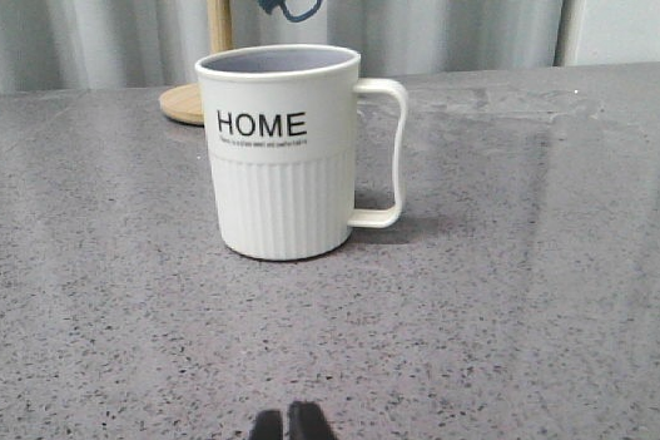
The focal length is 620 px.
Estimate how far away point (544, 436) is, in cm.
21.2
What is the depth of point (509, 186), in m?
0.41
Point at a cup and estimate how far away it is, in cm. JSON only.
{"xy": [287, 149], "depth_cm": 29.8}
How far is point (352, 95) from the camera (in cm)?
30.4
